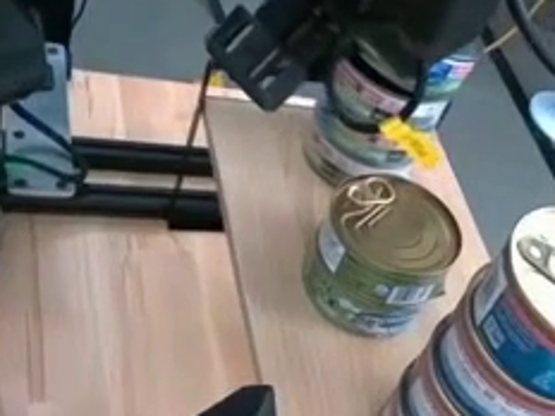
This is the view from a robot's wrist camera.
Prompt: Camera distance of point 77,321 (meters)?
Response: About 0.609 meters.

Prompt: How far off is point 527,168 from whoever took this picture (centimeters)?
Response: Its depth is about 243.7 centimeters.

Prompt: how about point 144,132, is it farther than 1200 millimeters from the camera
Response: no

